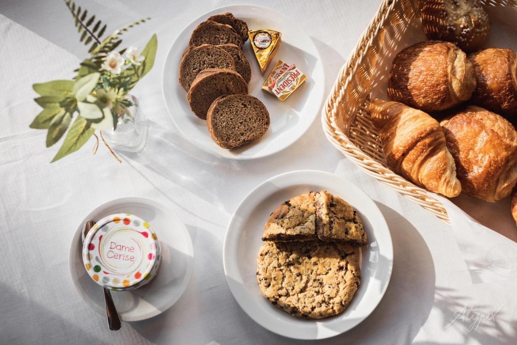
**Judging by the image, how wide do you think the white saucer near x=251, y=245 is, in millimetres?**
The white saucer near x=251, y=245 has a width of 193 millimetres.

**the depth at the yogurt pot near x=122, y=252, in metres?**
Along the camera's viewing axis, the yogurt pot near x=122, y=252 is 0.602 metres out.

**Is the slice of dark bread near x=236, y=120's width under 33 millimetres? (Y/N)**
N

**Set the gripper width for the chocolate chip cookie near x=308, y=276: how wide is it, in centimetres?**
Measured across, the chocolate chip cookie near x=308, y=276 comes to 11.6 centimetres.

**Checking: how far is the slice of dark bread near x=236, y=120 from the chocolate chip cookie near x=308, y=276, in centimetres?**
A straight line from the slice of dark bread near x=236, y=120 to the chocolate chip cookie near x=308, y=276 would be 19.9 centimetres long.

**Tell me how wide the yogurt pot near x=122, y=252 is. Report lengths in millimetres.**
The yogurt pot near x=122, y=252 is approximately 83 millimetres in width.

